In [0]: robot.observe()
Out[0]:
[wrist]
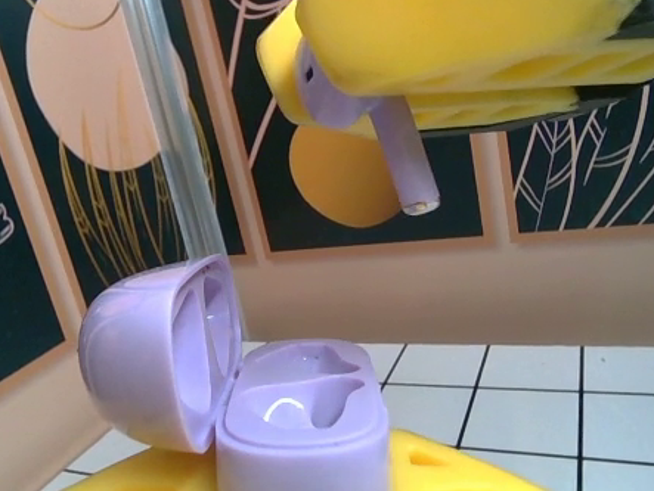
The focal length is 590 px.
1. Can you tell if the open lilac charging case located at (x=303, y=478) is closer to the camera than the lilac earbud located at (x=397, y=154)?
Yes
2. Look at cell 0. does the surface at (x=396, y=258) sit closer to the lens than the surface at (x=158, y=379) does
No
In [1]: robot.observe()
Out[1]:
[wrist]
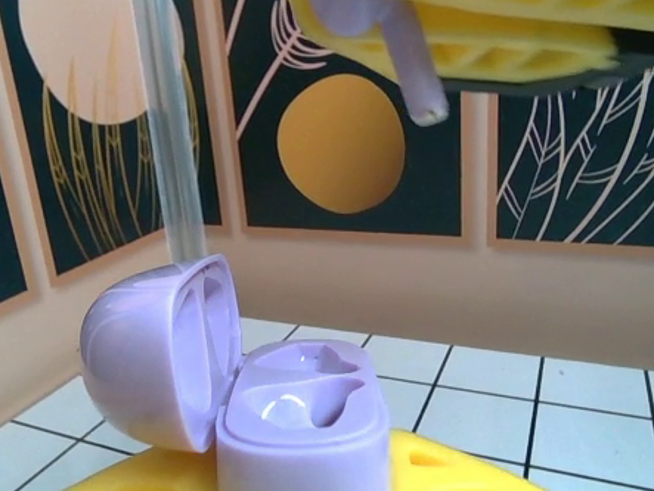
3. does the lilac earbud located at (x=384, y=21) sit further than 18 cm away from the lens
No
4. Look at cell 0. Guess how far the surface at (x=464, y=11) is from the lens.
Around 7.2 cm
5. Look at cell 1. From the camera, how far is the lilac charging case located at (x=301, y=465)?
Around 6.0 cm
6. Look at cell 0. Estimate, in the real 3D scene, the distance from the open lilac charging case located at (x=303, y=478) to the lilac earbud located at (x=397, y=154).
Around 5.1 cm
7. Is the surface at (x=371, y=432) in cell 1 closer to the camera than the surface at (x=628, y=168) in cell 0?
Yes
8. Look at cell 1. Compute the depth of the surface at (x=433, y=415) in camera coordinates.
Around 56.6 cm
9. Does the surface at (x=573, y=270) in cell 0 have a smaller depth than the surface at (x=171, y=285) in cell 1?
No
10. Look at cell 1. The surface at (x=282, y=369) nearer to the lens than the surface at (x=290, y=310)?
Yes
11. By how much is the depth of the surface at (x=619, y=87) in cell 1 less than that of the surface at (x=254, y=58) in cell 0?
15.4 cm
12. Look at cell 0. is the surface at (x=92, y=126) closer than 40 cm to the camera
No
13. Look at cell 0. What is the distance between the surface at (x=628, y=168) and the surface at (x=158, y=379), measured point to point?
Around 68.5 cm
